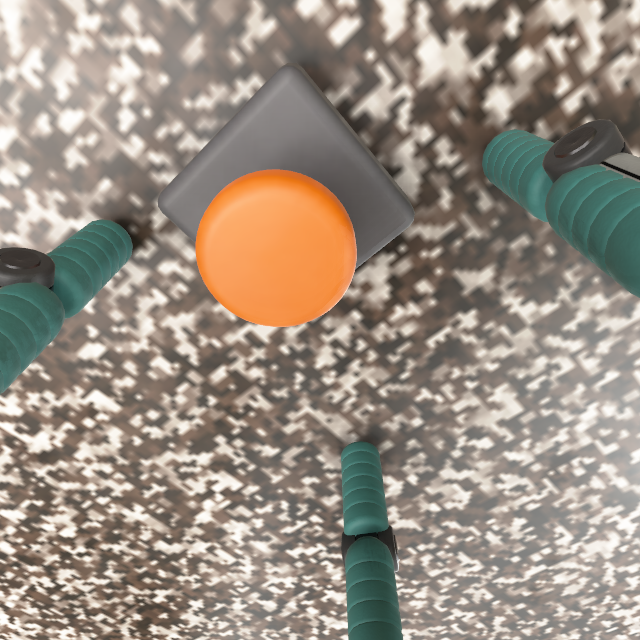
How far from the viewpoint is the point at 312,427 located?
200 millimetres

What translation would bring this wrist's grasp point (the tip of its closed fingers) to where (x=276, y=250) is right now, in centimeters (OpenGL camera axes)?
(-1.1, 0.9, 6.2)

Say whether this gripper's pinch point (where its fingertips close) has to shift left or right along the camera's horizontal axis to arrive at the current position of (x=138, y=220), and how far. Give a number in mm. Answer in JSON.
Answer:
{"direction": "left", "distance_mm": 59}

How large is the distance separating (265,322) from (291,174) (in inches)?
1.34

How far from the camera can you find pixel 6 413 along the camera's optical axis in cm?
19.8

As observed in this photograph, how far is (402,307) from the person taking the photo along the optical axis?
171mm

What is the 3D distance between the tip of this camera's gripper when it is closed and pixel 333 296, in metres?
0.06

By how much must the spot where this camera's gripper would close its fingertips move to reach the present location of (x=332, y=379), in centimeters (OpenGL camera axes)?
(0.4, -2.9, -2.0)

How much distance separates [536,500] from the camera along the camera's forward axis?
8.67 inches

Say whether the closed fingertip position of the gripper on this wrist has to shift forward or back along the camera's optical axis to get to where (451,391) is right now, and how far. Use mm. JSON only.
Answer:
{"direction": "forward", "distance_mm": 23}

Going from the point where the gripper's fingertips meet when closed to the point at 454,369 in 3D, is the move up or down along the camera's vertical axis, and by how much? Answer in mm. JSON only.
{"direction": "down", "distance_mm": 25}

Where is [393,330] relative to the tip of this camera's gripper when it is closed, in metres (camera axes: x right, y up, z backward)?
(0.025, -0.010, -0.009)

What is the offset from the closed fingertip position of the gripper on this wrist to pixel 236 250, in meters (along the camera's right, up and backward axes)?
(-0.019, 0.009, 0.062)

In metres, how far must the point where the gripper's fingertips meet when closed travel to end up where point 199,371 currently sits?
0.06

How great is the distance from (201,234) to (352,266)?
0.109 feet

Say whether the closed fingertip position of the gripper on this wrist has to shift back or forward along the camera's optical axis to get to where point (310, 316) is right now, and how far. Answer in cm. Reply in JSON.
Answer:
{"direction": "back", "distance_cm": 5.3}

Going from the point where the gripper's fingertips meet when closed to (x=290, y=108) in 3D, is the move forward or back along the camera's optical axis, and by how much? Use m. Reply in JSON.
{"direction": "back", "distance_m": 0.045}

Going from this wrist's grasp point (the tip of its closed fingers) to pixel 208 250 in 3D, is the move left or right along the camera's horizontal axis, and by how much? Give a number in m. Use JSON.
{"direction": "left", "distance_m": 0.025}

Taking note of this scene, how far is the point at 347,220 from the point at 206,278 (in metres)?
0.03

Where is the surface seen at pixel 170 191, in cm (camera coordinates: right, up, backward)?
(-4.1, 3.5, -13.4)
